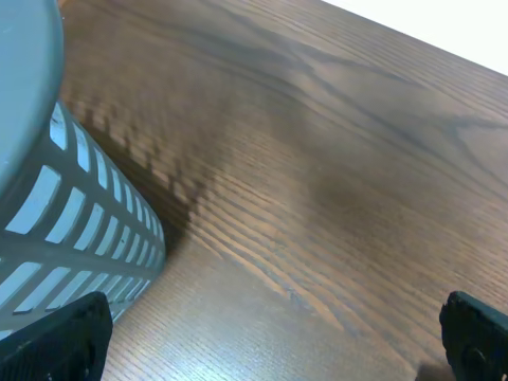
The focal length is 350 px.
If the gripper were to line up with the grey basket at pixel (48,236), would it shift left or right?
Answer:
left
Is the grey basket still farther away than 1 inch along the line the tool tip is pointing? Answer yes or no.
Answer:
yes
